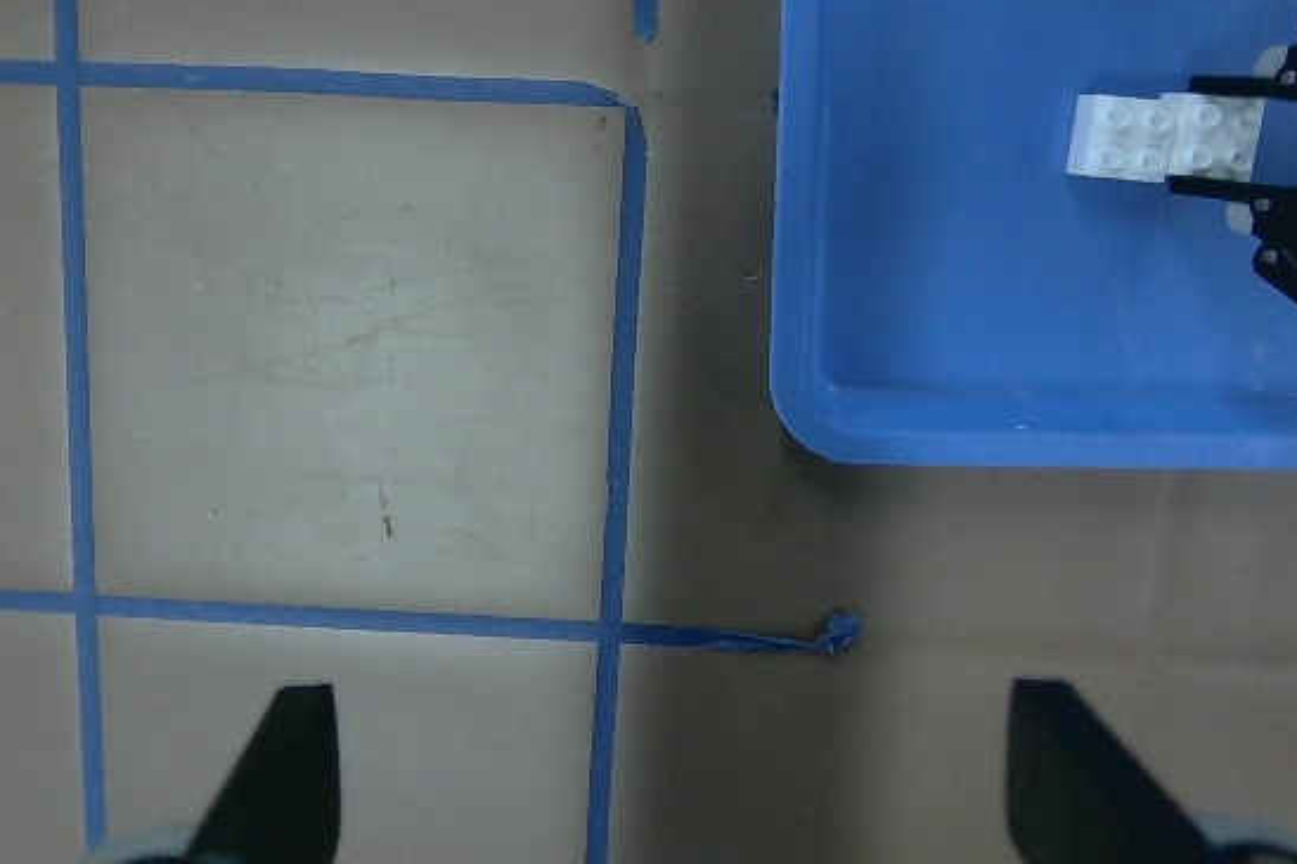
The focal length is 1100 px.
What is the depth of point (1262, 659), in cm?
49.1
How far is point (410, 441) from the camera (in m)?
0.488
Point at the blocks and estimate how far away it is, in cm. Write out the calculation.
Position in the image: (1165, 136)
Edge pixels: (1070, 138), (1257, 138)
Apparent size = 1257 - 1070 = 187 px
Actual size ≈ 7.1 cm
Depth = focal length × actual size / apparent size = 1100 × 7.1 / 187 = 41.8 cm
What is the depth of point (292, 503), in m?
0.494
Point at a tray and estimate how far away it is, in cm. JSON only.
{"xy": [966, 320], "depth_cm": 46.8}
